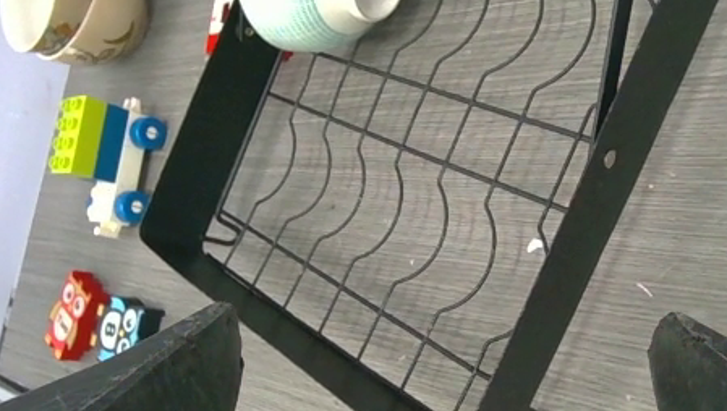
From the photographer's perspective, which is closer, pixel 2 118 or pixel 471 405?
pixel 471 405

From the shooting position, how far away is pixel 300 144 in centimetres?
50.8

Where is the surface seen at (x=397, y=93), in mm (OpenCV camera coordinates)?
(23, -72, 454)

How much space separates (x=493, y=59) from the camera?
40.6cm

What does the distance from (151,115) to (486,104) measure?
37.3 centimetres

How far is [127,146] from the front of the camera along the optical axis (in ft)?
2.029

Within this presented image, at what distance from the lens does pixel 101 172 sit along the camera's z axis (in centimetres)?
60.4

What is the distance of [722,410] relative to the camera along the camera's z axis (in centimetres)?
10.2

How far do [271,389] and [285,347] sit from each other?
4.03 inches

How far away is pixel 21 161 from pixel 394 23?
0.551 meters

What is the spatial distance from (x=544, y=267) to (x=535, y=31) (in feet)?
0.499

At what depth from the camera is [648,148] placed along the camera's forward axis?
0.315 metres

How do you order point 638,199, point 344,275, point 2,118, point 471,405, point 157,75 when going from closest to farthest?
point 638,199 < point 471,405 < point 344,275 < point 157,75 < point 2,118

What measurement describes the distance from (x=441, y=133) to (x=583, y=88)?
0.094 m

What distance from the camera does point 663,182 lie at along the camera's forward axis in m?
0.322

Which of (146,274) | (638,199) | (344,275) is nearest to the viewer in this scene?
(638,199)

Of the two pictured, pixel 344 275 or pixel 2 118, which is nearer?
pixel 344 275

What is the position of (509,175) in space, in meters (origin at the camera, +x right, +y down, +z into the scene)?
(0.081, -0.016, 0.383)

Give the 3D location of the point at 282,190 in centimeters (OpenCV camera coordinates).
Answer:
(-5.5, -1.0, 51.0)

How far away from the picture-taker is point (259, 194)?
20.65 inches

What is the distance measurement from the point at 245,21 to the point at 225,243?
15.4 centimetres

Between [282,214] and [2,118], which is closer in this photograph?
[282,214]

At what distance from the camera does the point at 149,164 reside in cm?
63.4
